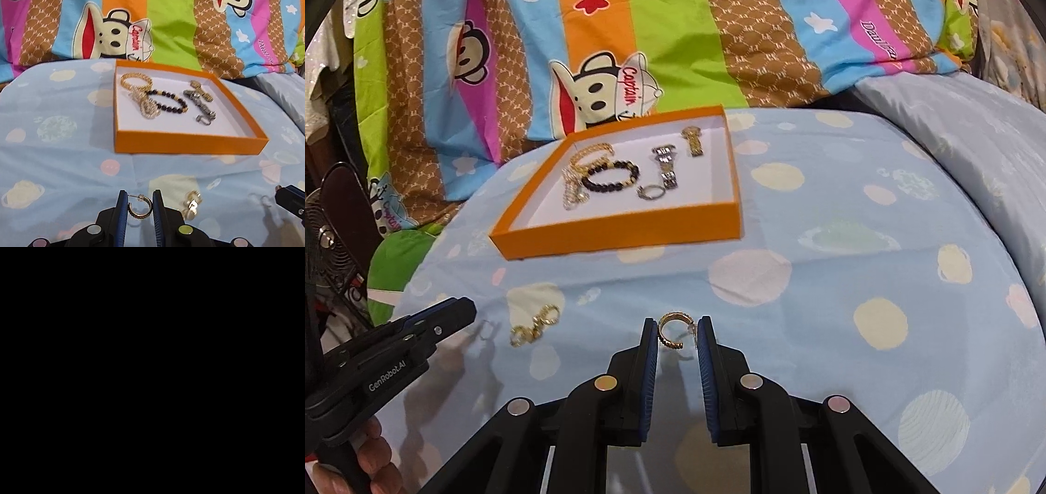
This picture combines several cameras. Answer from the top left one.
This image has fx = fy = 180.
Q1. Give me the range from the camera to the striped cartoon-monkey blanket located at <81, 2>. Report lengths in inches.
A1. About 14.7 in.

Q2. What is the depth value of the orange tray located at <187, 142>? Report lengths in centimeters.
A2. It's 19.3 cm away.

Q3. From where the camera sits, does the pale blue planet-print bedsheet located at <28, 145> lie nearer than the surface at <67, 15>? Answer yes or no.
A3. yes

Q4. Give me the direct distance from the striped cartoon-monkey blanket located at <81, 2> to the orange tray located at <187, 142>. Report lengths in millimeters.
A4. Estimated: 450 mm.

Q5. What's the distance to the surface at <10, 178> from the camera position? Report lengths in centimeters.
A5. 13.4 cm.

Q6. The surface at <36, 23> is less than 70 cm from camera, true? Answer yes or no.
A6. yes

